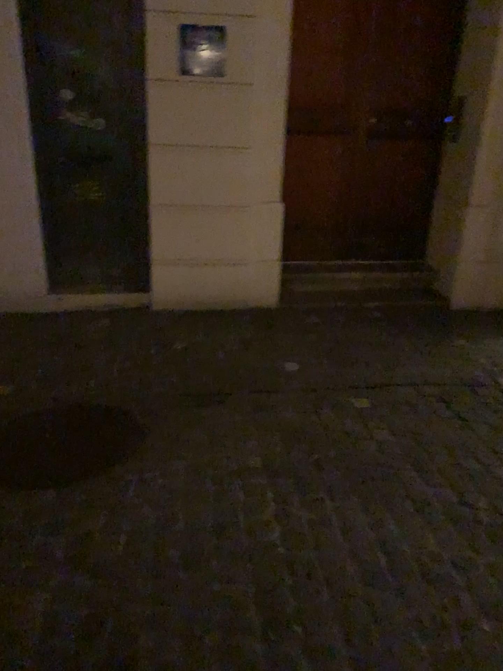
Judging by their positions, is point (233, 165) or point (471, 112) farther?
point (471, 112)

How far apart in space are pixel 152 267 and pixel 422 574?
2.71 meters

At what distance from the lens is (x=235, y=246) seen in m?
3.92

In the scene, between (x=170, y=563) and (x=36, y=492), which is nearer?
(x=170, y=563)

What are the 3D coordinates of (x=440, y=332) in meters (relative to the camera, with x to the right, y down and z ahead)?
(1.32, 0.03, 3.88)

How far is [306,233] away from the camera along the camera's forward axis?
4.56 m

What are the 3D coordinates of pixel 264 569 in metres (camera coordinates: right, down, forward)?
(0.04, 0.75, 1.74)

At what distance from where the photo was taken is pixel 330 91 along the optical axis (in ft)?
13.8

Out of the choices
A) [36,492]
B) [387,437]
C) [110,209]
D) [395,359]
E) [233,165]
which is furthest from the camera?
[110,209]

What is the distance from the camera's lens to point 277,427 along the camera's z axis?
2.62 metres

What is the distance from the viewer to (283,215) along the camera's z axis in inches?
176

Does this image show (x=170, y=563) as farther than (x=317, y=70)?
No

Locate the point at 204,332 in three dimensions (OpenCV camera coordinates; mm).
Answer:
(-301, 31, 3650)

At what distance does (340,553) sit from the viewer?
71.8 inches

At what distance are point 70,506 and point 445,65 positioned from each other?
402 cm

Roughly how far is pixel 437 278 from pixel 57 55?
3.17 m

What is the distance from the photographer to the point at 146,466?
229 cm

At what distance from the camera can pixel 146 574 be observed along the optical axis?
171 centimetres

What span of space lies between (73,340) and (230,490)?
175 cm

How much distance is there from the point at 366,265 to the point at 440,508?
9.64 ft

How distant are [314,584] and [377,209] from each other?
352cm

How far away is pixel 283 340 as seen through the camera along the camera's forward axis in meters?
3.59

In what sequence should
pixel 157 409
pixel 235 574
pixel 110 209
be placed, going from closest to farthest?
pixel 235 574
pixel 157 409
pixel 110 209
